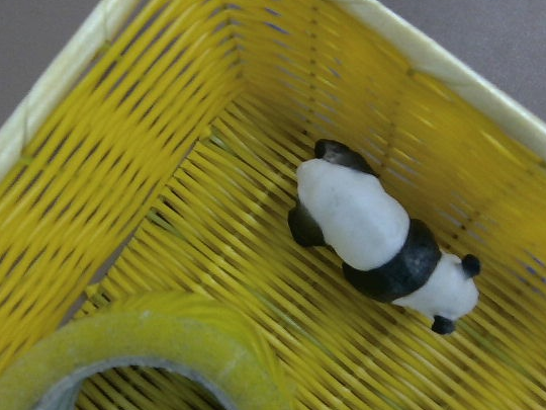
depth reading for pixel (270, 260): 205 mm
depth reading for pixel (94, 58): 148 mm
depth reading for pixel (275, 11): 167 mm
depth reading for pixel (334, 256): 206 mm
depth reading for pixel (91, 225): 183 mm
depth reading for pixel (88, 142): 162 mm
